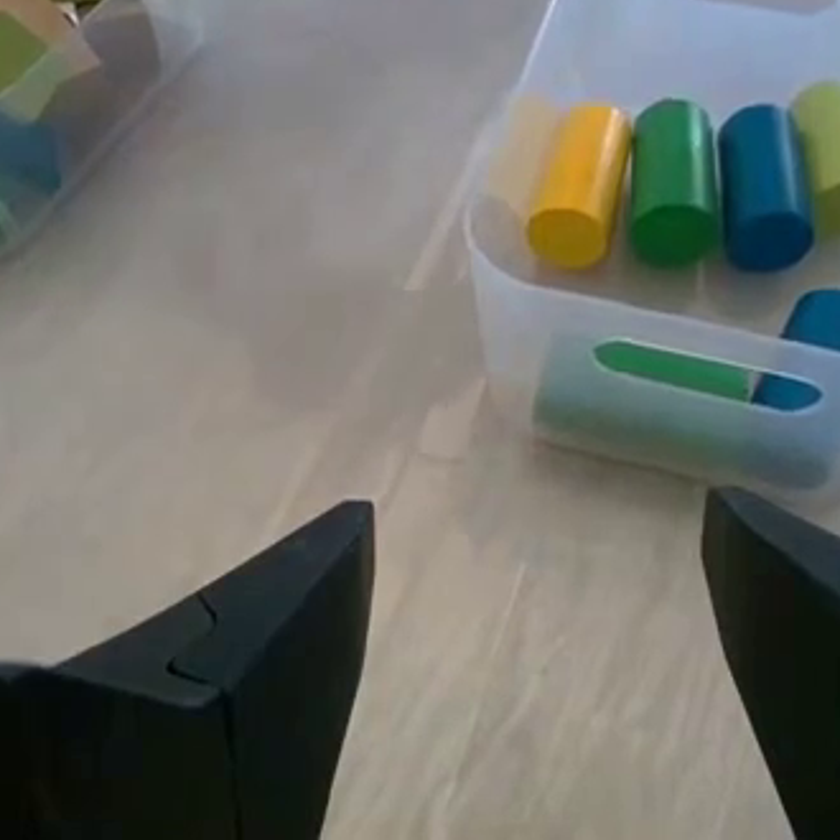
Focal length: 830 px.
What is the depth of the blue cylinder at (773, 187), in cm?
27.7
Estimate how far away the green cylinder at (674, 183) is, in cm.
28.7
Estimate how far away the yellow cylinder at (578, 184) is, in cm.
29.4
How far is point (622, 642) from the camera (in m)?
0.23
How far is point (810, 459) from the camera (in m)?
0.23
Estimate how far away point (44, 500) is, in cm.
26.0
